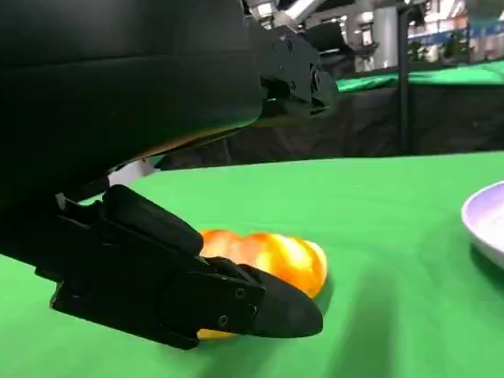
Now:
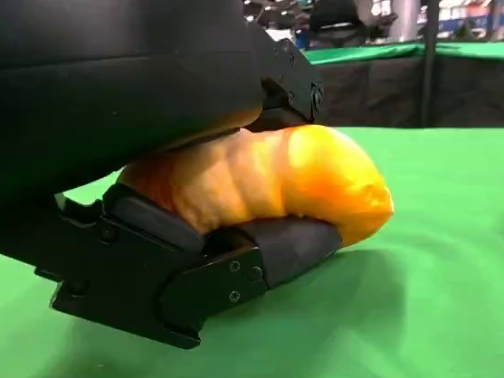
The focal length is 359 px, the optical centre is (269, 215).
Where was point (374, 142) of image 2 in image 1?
[349, 173]
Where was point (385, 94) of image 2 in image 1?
[368, 121]
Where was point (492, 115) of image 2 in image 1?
[465, 133]
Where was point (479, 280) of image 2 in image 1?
[395, 277]
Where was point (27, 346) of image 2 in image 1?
[114, 335]
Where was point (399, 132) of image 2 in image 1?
[372, 162]
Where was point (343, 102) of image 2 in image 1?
[330, 130]
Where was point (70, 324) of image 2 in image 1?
hidden
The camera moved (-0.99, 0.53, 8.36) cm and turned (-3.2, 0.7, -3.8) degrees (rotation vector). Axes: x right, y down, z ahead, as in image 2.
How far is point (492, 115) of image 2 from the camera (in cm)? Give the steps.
In image 1: (465, 133)
Lens distortion: small
With the camera's turn undone = (465, 133) rotated by (3.2, -0.7, 3.8) degrees = (468, 125)
Disparity in x = 468 - 492 = -24 px
Pixels from centre = 468 - 269 = 199 px
Depth = (focal length * move right - pixels from centre * move ahead) / disparity = (359 * (-0.99) - 199 * 8.36) / (-24) = (-355.41 - 1663.64) / (-24) = -2019.05 / (-24) = 84.1 cm
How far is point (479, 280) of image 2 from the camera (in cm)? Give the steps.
In image 1: (395, 277)
Lens distortion: small
With the camera's turn undone = (395, 277) rotated by (3.2, -0.7, 3.8) degrees = (385, 264)
Disparity in x = 385 - 479 = -94 px
Pixels from centre = 385 - 269 = 116 px
Depth = (focal length * move right - pixels from centre * move ahead) / disparity = (359 * (-0.99) - 116 * 8.36) / (-94) = (-355.41 - 969.76) / (-94) = -1325.17 / (-94) = 14.1 cm
